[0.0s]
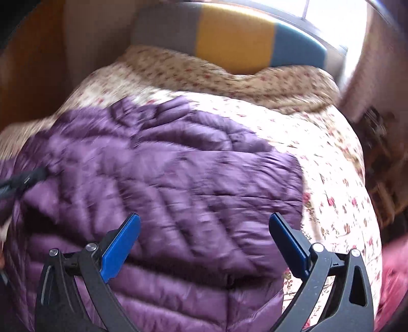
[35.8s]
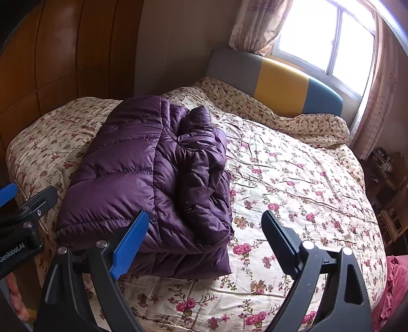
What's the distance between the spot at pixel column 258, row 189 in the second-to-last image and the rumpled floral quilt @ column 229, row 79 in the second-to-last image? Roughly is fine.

25 inches

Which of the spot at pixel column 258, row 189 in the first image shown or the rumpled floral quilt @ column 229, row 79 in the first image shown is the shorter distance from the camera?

the spot at pixel column 258, row 189 in the first image shown

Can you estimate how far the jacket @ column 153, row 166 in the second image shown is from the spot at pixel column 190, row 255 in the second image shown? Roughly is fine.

4 inches

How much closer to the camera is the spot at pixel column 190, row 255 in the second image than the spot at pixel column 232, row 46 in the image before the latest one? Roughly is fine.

17 inches

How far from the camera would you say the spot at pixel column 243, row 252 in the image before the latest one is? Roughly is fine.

5 inches

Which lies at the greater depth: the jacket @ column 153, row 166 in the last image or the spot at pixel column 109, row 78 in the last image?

the spot at pixel column 109, row 78 in the last image

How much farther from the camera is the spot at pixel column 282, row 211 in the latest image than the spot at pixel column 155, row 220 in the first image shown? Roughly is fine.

6 inches

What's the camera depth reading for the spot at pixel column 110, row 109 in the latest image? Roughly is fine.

21 inches

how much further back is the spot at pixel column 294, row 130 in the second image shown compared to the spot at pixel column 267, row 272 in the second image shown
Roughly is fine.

31 inches

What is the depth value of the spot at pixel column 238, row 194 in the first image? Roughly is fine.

7 inches

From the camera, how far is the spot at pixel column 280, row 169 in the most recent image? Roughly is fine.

16 inches

